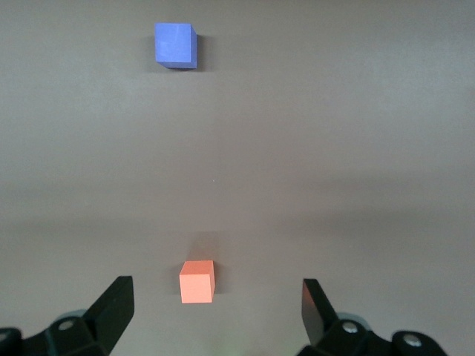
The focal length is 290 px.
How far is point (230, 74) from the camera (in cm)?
53.6
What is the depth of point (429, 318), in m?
0.64
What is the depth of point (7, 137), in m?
0.56
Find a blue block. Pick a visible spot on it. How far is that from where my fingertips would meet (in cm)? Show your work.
Where the fingertips would meet: pixel (220, 283), depth ≈ 16.4 cm
Blue block: pixel (175, 38), depth ≈ 46.9 cm
Forward = object depth - fingertip depth = 46.9 - 16.4 = 30.5 cm
Right of the fingertips ≈ -9.4 cm
Down from the fingertips ≈ -29.0 cm
Total distance = √(forward² + right² + down²) = √(30.5² + (-9.4)² + (-29.0)²) = 43.1 cm
